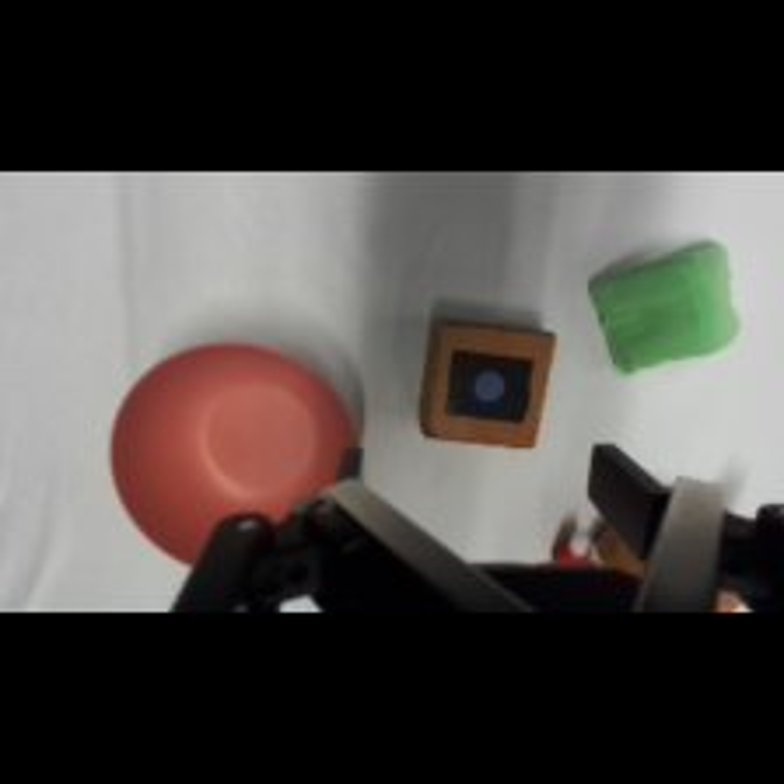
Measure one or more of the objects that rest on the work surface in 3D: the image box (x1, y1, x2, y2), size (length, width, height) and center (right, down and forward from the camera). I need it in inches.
- green cloth: [592, 242, 738, 374], [3.4, 3.0, 2.0], [8.0, -2.5, 12.3] in
- red bowl: [112, 346, 357, 564], [6.5, 5.7, 2.2], [-4.6, 1.5, 12.8] in

